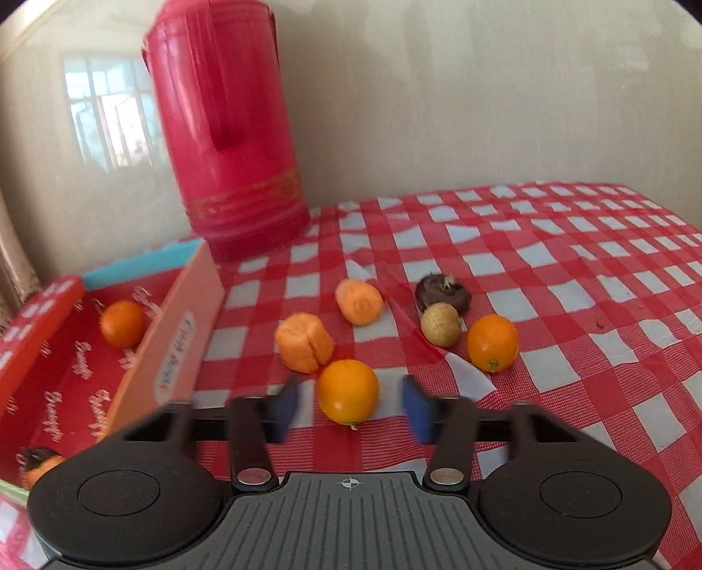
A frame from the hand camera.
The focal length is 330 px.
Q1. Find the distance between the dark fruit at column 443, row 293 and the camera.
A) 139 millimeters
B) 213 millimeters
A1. B) 213 millimeters

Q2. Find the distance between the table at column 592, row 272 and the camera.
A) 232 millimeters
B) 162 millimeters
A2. A) 232 millimeters

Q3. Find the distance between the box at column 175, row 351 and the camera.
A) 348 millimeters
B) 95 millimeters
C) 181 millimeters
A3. C) 181 millimeters

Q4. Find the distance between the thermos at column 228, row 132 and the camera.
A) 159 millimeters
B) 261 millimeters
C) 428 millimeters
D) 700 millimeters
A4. B) 261 millimeters

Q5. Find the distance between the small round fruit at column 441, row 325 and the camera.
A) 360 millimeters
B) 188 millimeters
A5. B) 188 millimeters

